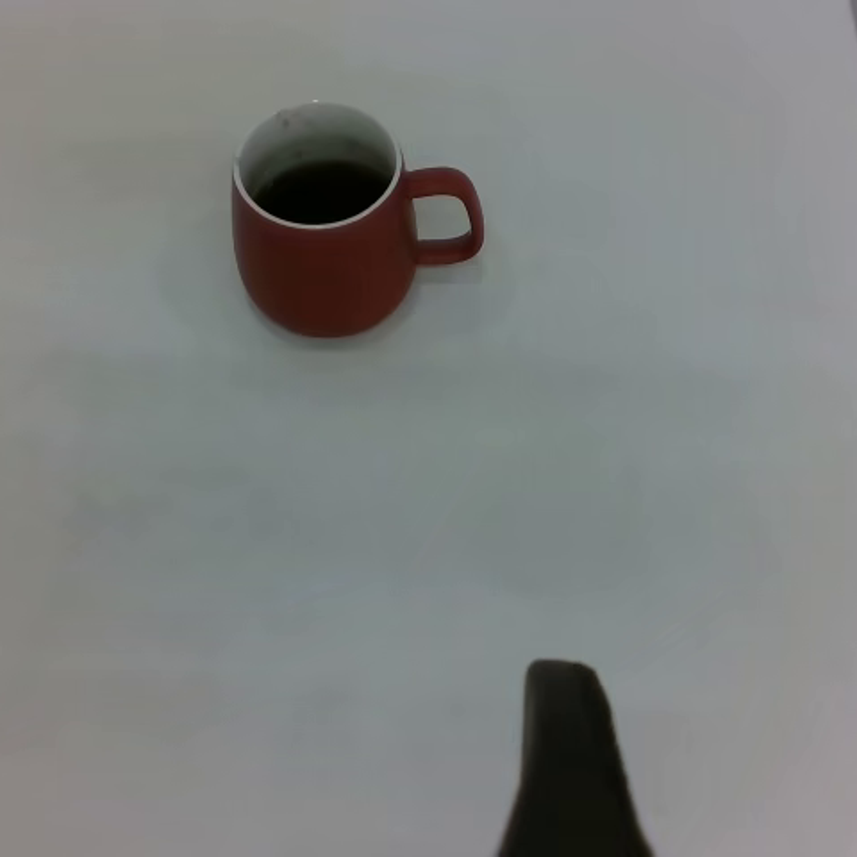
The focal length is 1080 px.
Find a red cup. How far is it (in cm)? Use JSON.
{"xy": [322, 277], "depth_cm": 51.0}
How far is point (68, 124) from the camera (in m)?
0.63
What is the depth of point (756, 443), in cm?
53.5
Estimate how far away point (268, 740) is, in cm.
46.1
